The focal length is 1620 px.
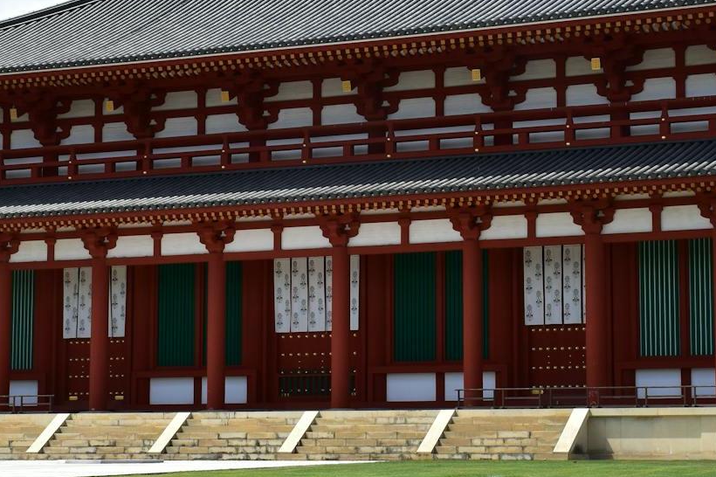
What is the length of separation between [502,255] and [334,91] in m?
6.01

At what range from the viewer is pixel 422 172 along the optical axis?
35203mm

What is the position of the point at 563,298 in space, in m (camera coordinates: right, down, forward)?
(4.50, 1.31, 35.33)

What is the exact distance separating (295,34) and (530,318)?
869 centimetres

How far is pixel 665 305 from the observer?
34.3 m

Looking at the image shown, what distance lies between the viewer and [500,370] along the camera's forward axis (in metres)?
35.4

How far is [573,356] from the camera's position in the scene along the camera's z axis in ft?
116

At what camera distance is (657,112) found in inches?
1409

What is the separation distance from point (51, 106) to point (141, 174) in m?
3.13

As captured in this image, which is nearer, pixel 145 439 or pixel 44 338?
pixel 145 439

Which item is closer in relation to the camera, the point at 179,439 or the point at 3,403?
the point at 179,439

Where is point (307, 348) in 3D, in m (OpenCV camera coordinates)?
(-1.17, 2.55, 37.72)

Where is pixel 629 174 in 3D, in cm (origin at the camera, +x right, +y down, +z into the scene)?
(534, -126, 3168)

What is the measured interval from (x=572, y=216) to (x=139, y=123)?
12.1m

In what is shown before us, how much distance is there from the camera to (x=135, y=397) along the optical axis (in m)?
39.0

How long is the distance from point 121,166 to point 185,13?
461cm

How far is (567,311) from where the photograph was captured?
116ft

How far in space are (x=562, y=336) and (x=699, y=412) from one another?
5.32 meters

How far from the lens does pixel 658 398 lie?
33.9 m

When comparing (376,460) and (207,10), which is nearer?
(376,460)

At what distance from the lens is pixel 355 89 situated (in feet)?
124
